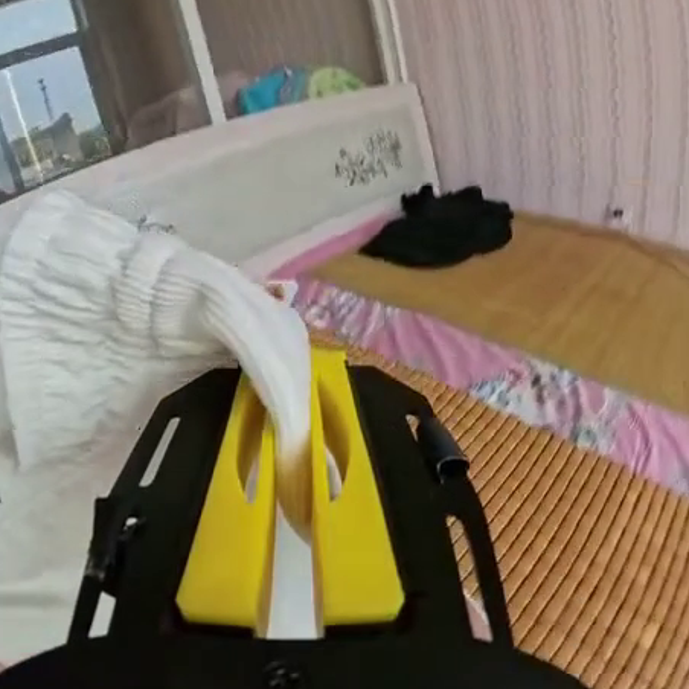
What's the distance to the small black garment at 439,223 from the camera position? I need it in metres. 1.44m
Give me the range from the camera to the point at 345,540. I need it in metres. 0.07m
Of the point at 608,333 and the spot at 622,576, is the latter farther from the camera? no
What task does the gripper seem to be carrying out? It seems to be picking up or handling a piece of white fabric on a bed.
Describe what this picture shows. A black and yellow gripper pinches a white ribbed cloth over a bed with a brown slatted mat and pink floral fabric, with a crumpled black cloth further back, striped pinkish wallpaper and a window at the left.
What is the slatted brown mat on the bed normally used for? It is normally laid on a bed to give a cool surface for sleeping or lying on.
